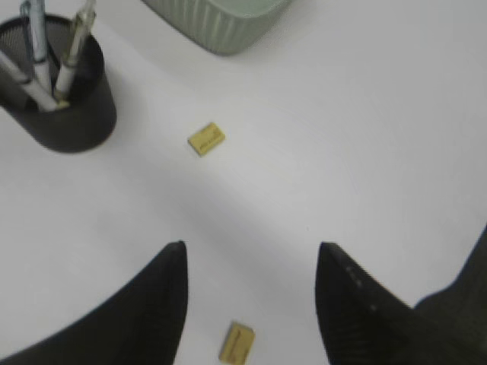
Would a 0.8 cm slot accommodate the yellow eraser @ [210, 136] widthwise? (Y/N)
N.
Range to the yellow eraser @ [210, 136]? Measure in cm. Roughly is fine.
37 cm.
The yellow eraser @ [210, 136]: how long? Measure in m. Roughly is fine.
0.03 m.
